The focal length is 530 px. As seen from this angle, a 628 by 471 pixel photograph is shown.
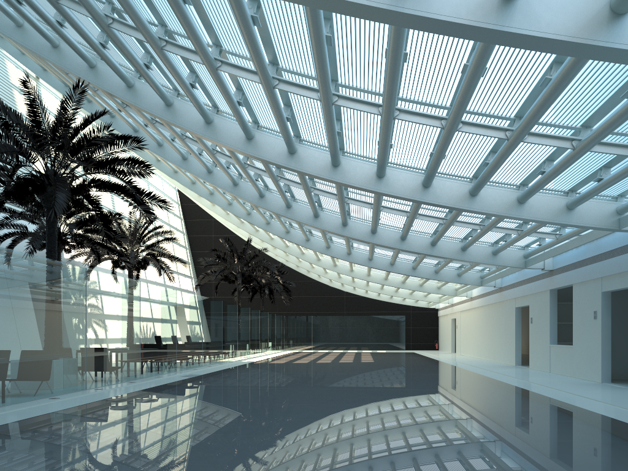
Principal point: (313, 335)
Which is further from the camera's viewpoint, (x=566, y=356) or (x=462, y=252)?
(x=462, y=252)

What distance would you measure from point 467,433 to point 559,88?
4.19 metres

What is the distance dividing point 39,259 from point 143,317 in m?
4.84

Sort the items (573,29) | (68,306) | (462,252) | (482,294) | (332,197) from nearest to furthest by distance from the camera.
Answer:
(573,29) → (68,306) → (332,197) → (462,252) → (482,294)

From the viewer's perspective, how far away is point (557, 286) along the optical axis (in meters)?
16.2

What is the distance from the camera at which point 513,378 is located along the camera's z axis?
15025mm

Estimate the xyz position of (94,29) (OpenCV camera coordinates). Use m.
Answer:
(-4.15, -5.79, 10.13)

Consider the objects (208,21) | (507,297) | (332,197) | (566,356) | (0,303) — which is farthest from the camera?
(507,297)

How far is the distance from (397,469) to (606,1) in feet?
14.9

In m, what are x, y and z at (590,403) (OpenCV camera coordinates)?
(4.94, 1.22, 9.55)

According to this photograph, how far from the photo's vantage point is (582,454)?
18.1 ft

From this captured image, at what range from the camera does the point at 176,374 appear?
1618cm

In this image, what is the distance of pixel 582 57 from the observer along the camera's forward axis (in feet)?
16.2

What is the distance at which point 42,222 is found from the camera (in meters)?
18.6

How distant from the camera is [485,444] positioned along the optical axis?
19.7 ft

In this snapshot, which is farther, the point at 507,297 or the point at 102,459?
the point at 507,297

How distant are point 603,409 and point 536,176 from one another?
452cm

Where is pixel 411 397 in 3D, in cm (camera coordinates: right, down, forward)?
(194, 124, 1065)

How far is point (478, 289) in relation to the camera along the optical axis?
88.6 ft

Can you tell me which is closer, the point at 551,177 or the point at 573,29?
the point at 573,29

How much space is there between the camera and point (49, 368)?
10.2 metres

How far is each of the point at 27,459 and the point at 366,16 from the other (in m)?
5.43

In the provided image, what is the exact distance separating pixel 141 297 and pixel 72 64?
5.70 m
